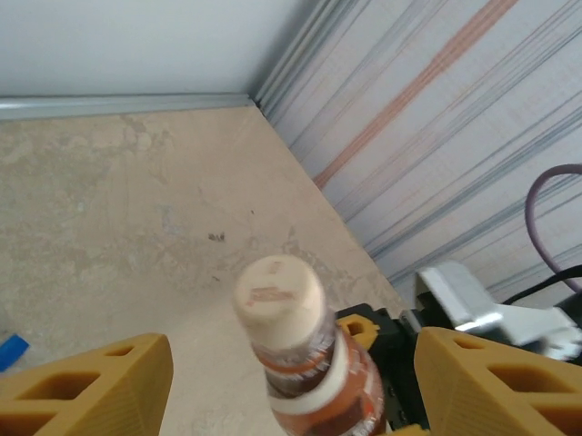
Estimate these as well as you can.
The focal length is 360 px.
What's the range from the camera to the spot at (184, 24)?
25.4 inches
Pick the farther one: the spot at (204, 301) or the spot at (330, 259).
The spot at (330, 259)
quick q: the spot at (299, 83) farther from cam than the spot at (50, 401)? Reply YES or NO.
YES
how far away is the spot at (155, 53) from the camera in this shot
25.9 inches
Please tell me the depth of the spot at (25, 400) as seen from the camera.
2.4 inches
